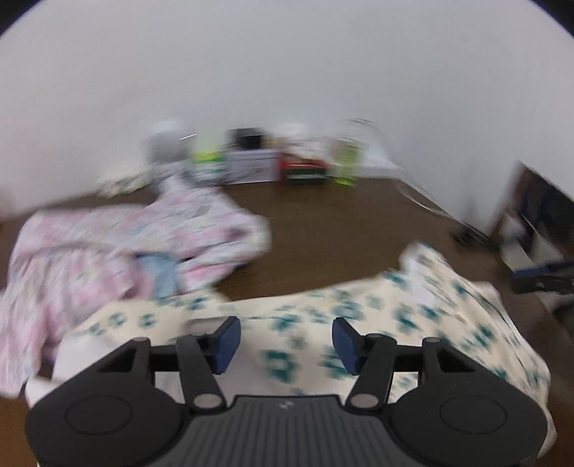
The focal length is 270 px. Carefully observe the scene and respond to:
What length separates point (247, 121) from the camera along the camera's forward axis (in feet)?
1.605

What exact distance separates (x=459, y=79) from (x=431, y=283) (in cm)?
70.5

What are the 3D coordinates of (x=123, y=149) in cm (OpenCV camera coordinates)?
(-32.5, -21.9, 42.3)

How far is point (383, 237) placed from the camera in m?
0.409

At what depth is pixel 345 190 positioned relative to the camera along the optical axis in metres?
0.530

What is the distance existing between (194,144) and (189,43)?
212 millimetres

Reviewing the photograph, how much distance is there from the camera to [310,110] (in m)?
0.516

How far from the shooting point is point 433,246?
412 millimetres

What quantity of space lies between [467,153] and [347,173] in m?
0.599

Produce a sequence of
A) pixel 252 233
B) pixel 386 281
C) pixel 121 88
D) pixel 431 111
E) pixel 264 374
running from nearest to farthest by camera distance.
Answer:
1. pixel 264 374
2. pixel 252 233
3. pixel 386 281
4. pixel 121 88
5. pixel 431 111

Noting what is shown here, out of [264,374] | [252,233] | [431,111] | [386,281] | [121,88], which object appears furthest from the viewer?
[431,111]

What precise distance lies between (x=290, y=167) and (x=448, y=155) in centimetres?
60.6

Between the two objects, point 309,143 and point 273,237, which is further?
point 309,143

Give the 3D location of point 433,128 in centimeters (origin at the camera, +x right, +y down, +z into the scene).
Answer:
(43.7, -39.2, 64.0)

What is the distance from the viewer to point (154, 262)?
0.273m

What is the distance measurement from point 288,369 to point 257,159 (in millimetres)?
394

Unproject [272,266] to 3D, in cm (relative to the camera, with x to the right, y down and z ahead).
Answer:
(-1.8, 0.8, 32.7)

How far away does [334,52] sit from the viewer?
43.6 centimetres

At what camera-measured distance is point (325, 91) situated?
49.5cm

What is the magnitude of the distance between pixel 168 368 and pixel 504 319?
40.0cm

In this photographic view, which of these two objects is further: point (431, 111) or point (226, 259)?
point (431, 111)

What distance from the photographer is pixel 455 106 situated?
0.606m

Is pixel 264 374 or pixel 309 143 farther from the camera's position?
pixel 309 143
